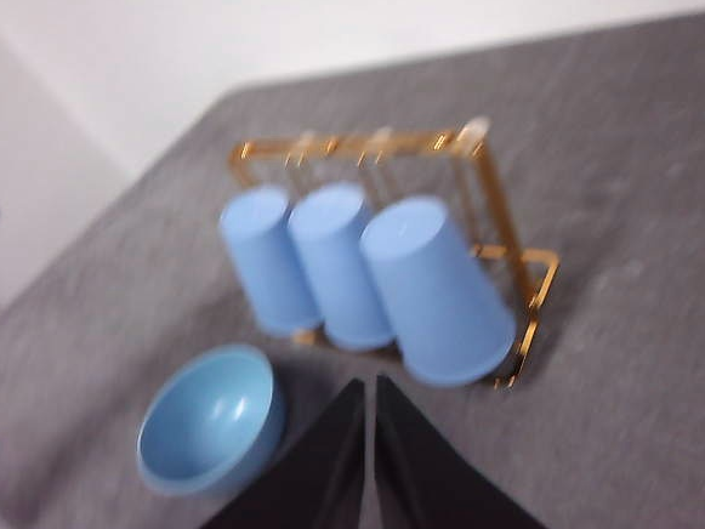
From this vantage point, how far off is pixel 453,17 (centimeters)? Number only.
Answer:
76.6
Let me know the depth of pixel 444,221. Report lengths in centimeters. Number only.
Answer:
32.0
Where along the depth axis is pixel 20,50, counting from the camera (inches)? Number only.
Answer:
51.2
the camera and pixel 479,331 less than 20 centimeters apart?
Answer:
no
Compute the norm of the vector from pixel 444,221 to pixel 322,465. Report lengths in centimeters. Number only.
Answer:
25.0
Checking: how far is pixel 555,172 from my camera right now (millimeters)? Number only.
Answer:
526
